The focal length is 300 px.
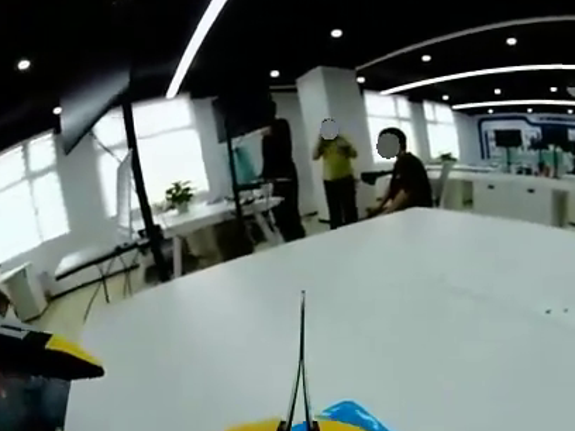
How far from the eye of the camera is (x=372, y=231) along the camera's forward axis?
0.843m

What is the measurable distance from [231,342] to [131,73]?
0.631 m

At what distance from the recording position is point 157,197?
400.1 cm

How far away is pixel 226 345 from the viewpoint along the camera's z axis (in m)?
0.363

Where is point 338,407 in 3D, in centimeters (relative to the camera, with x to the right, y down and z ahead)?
(3.4, 12.6, 16.5)

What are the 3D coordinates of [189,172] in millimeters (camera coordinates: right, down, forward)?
(-1432, -674, 4220)

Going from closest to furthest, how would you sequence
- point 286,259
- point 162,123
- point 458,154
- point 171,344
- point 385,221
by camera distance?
point 171,344
point 286,259
point 385,221
point 162,123
point 458,154

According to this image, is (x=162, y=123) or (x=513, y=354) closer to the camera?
(x=513, y=354)

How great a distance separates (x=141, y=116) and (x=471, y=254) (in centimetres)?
444.5

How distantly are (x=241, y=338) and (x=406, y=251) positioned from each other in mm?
420

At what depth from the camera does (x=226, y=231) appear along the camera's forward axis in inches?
112.42

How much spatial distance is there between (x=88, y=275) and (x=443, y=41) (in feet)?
19.319

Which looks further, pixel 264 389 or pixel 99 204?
pixel 99 204

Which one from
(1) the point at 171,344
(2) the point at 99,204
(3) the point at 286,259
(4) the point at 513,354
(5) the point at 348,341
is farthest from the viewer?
(2) the point at 99,204

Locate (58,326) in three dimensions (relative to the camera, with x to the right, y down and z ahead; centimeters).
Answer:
(-242.2, 99.9, 227.3)

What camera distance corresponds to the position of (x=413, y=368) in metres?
0.256

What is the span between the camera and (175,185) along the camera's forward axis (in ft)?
9.824

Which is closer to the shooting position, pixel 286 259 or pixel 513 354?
pixel 513 354

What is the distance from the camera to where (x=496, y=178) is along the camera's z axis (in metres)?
2.133

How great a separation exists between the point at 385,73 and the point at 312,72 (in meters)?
1.426

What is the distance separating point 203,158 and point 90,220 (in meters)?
1.883

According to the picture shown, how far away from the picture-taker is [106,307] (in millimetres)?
576

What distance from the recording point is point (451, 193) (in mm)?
2804
